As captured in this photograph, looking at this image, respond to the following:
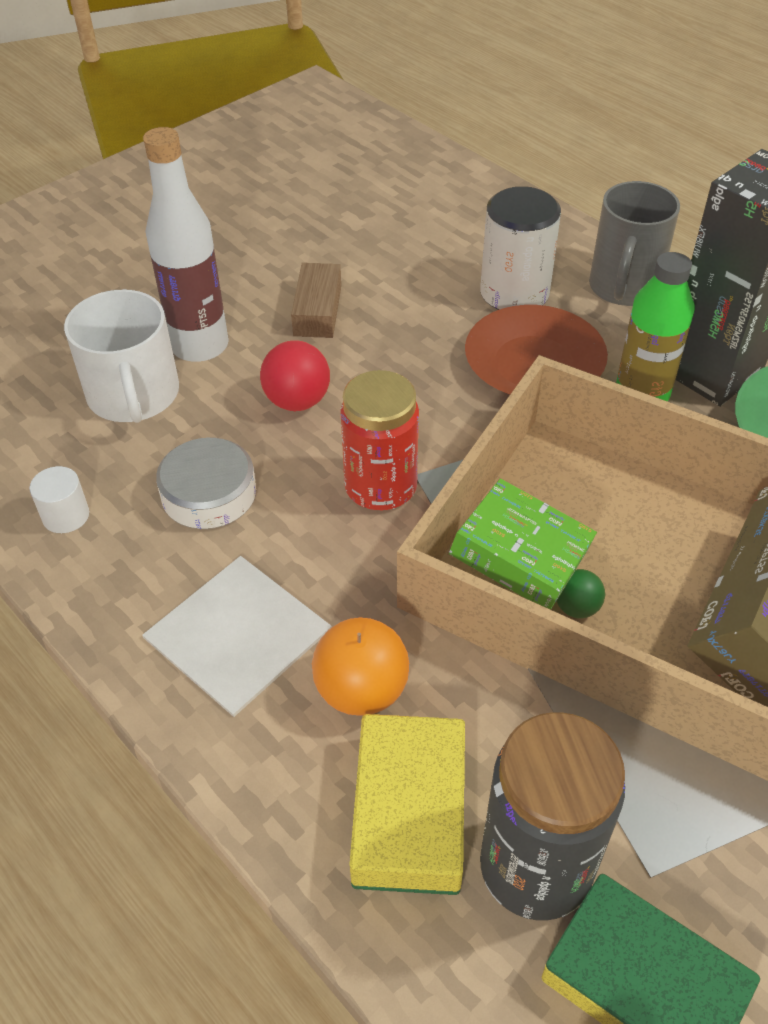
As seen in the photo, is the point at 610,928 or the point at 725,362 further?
the point at 725,362

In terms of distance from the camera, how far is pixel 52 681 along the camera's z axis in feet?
5.21

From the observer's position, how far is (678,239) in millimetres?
2291

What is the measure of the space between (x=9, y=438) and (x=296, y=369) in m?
0.28

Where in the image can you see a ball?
[295, 375]

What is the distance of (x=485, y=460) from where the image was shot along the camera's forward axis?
896 millimetres

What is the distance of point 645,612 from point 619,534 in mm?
82

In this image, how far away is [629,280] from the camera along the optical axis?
1.09 m

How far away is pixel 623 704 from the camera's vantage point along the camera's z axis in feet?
2.59

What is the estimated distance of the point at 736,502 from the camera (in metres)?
0.93

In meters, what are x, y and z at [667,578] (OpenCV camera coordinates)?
(0.238, 0.056, 0.878)

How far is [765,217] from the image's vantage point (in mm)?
860

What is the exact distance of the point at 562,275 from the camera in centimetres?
114.6

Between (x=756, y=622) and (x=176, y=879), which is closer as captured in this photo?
(x=756, y=622)

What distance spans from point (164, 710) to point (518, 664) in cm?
27.8

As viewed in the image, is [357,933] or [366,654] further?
[366,654]

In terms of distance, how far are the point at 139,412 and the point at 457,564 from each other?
0.32 metres

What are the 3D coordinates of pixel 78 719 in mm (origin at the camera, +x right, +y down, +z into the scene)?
(-451, 306, 1545)
